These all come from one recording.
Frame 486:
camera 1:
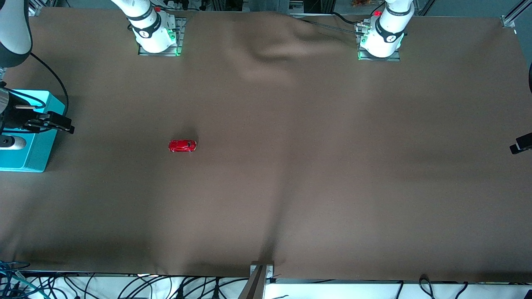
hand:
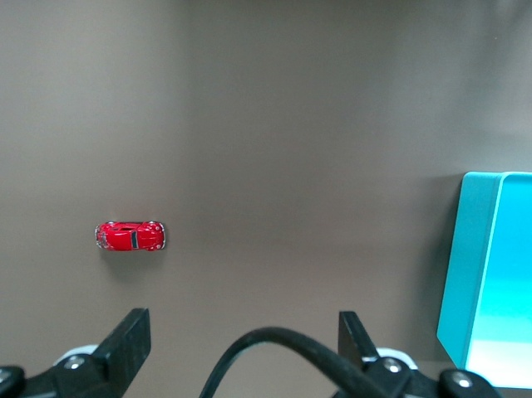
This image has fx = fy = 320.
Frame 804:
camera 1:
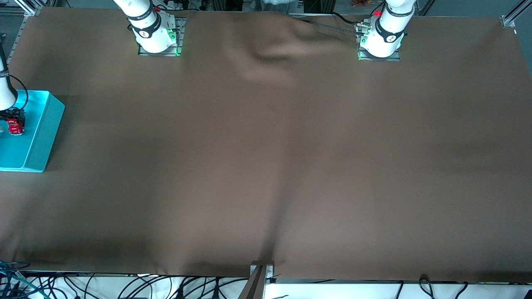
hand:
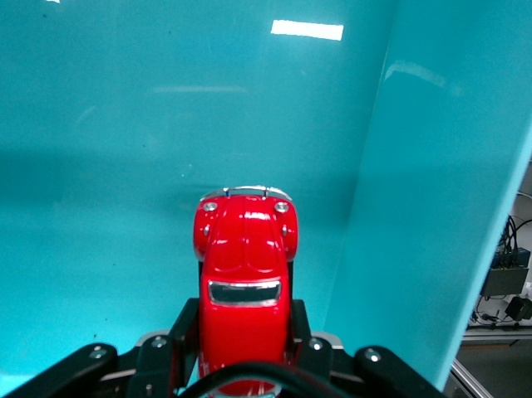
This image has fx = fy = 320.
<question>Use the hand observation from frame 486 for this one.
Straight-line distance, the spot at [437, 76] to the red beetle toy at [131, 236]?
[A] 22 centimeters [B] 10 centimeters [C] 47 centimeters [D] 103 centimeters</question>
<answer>C</answer>
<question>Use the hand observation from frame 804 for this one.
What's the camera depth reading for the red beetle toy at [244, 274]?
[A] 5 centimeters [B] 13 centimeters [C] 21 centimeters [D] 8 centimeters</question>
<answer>B</answer>
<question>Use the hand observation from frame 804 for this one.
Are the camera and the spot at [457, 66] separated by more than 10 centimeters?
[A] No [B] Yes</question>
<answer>B</answer>
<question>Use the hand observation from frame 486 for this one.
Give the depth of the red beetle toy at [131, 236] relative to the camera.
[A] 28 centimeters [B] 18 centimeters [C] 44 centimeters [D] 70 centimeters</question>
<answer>C</answer>
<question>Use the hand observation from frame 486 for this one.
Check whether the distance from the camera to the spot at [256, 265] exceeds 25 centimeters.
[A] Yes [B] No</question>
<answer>A</answer>
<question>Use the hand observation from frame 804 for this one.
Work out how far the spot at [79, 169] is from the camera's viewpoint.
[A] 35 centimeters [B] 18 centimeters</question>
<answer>B</answer>
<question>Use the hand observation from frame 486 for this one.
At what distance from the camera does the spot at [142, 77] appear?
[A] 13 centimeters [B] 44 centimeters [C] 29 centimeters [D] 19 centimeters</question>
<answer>B</answer>
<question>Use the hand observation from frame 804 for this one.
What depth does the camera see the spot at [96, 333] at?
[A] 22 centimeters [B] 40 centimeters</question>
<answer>A</answer>
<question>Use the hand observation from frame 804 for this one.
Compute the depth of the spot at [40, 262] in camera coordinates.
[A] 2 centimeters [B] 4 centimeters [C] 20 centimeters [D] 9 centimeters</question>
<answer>C</answer>
